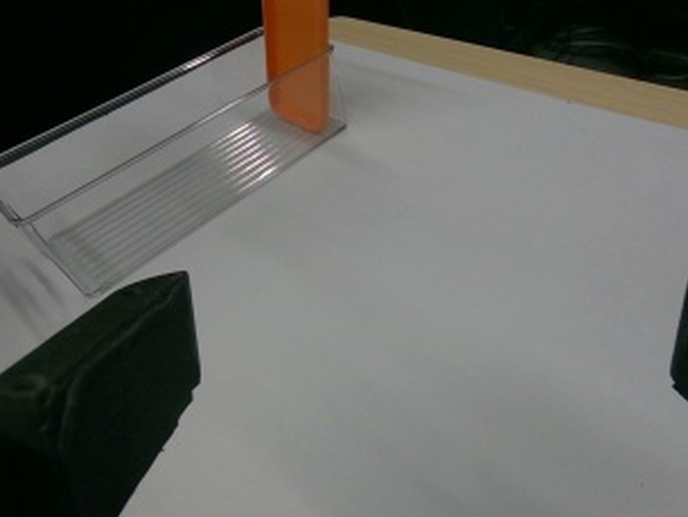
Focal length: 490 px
> quick q: the spot at 558,123 farther from cam than the spot at 404,495? Answer in JSON.
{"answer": true}
> depth from camera for the spot at 671,346
Measure in inches. Answer in JSON.
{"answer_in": 9.4}
> What's nearer the camera in this picture, the spot at 136,253 or the spot at 294,470? Answer in JSON.
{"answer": "spot at 294,470"}
